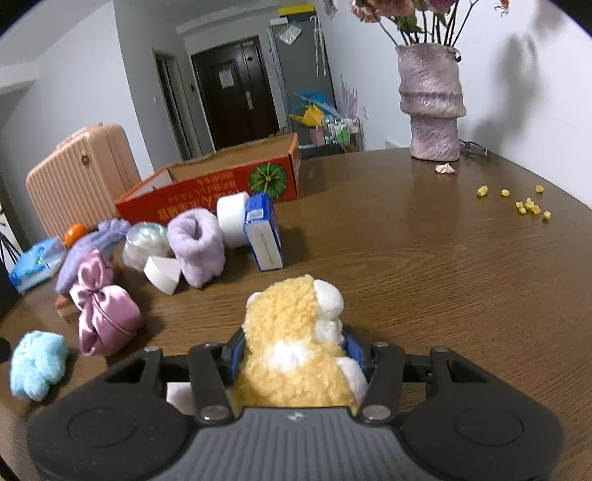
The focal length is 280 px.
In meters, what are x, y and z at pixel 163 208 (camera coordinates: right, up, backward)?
(-0.222, 0.098, -0.413)

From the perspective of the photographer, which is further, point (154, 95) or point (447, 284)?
point (154, 95)

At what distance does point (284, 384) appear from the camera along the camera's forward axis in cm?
9.0

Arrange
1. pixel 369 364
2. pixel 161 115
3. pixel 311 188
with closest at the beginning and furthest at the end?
1. pixel 369 364
2. pixel 311 188
3. pixel 161 115

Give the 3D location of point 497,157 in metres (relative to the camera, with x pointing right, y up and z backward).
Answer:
(0.449, 0.246, -0.459)

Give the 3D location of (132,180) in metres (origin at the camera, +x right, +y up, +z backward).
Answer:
(-0.403, 0.213, -0.564)

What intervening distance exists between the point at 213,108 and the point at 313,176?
457.2 centimetres

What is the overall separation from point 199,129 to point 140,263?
432.4 centimetres

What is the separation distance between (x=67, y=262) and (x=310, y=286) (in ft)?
0.952

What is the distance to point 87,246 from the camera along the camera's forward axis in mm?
250

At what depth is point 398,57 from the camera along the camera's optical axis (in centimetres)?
38.9

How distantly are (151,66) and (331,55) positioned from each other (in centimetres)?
211.0

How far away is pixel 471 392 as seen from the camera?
2.25 inches

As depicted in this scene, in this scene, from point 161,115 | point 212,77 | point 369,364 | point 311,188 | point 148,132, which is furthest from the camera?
point 212,77

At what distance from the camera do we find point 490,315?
16.8 centimetres

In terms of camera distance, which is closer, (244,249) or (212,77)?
(244,249)

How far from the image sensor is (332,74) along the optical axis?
90.04 inches

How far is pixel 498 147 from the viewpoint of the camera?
0.481m

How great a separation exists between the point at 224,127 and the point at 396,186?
4676 mm

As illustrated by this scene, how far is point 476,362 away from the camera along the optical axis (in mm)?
143

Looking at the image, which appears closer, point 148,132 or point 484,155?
point 484,155

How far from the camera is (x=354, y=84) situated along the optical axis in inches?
65.28

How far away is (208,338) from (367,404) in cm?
17.4
